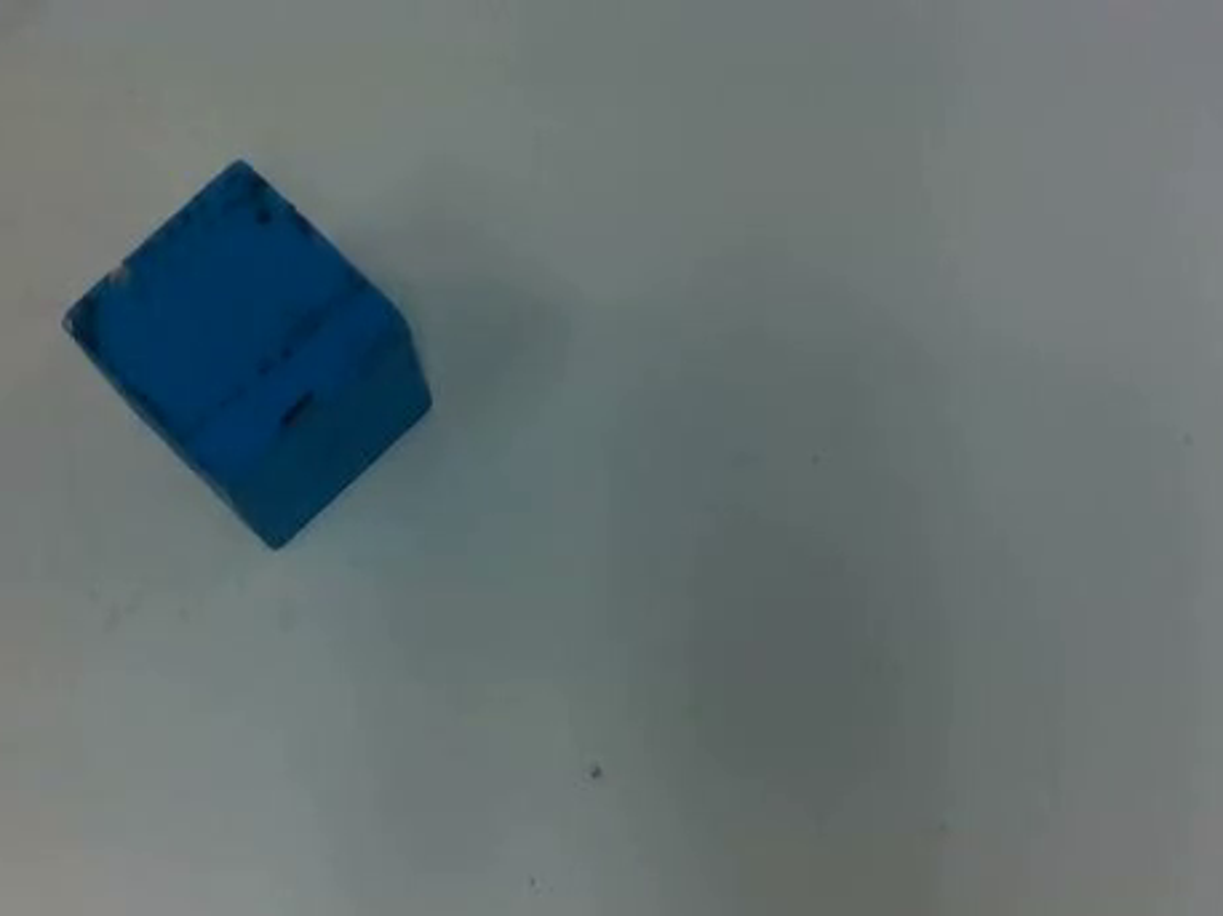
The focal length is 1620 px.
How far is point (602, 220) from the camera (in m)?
0.37
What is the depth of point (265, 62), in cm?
38.4
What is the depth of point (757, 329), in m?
0.36
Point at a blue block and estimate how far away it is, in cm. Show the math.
Position in the image: (249, 351)
Opposite edges: (150, 238), (368, 465)
Span in the image = √((368 − 150)² + (465 − 238)²) = 315 px
Actual span ≈ 6.5 cm
Depth = focal length × actual span / span in the image = 1620 × 6.5 / 315 = 33.4 cm
